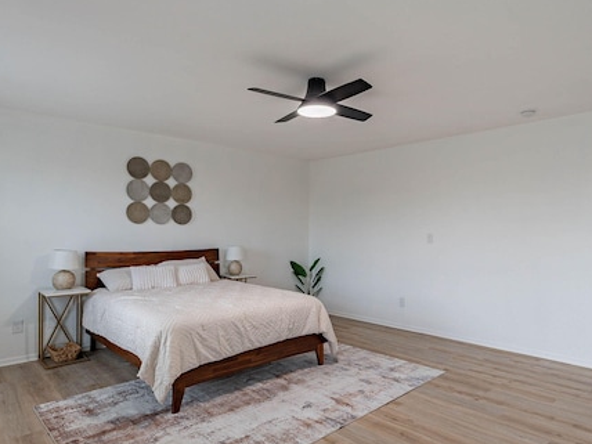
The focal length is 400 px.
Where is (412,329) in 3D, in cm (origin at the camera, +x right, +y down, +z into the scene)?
(163, 149, 534)

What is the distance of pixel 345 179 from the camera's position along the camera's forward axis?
21.1ft

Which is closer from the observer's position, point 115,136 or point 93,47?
point 93,47

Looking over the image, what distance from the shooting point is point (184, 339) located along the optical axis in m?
3.17

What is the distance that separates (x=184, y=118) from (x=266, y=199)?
88.8 inches

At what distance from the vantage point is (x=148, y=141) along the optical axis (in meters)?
5.34

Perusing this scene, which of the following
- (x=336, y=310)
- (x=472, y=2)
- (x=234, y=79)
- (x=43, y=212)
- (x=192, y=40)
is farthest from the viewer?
(x=336, y=310)

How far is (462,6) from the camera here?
2062 mm

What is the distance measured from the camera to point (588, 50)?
245cm

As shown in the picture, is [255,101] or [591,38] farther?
[255,101]

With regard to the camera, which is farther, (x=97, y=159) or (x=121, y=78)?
(x=97, y=159)

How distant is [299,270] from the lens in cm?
668

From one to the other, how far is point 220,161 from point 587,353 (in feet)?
16.8

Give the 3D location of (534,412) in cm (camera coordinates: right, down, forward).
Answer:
(182, 146, 283)

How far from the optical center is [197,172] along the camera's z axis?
5740 mm

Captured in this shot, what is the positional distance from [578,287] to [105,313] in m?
4.73

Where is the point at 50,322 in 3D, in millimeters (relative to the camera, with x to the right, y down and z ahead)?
(-2646, 1104, 4693)

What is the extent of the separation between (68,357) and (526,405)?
4.40 metres

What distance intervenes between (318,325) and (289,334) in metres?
0.36

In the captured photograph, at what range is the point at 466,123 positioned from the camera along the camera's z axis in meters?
4.31

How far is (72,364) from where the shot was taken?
439cm

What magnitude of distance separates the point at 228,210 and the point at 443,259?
10.4ft

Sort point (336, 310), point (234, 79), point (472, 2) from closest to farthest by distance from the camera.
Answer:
point (472, 2)
point (234, 79)
point (336, 310)
